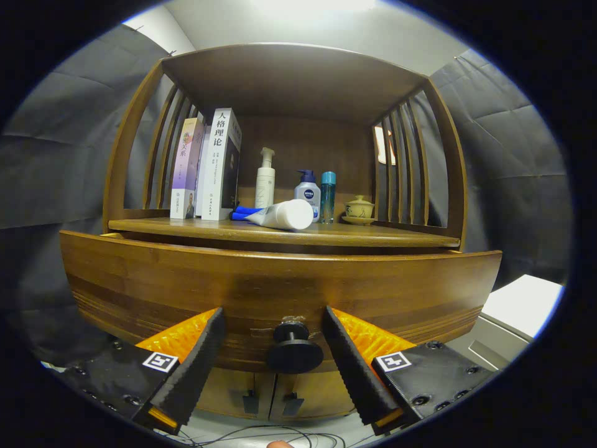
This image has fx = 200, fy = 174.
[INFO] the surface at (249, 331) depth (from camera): 13.6 cm.
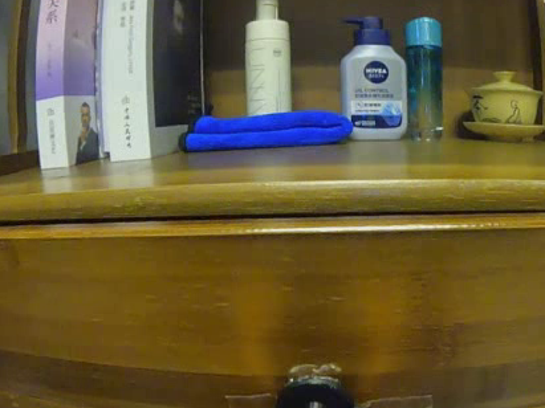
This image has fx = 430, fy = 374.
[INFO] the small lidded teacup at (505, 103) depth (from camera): 36.8 cm.
